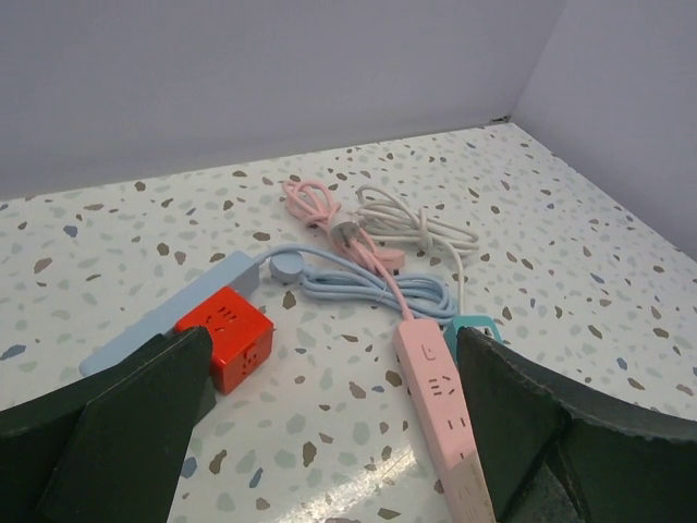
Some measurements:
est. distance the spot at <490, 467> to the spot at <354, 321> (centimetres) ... 35
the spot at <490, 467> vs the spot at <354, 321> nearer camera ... spot at <490, 467>
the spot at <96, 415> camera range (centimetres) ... 8
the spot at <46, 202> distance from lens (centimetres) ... 49
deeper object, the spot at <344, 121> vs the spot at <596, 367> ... spot at <344, 121>
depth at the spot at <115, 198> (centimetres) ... 52
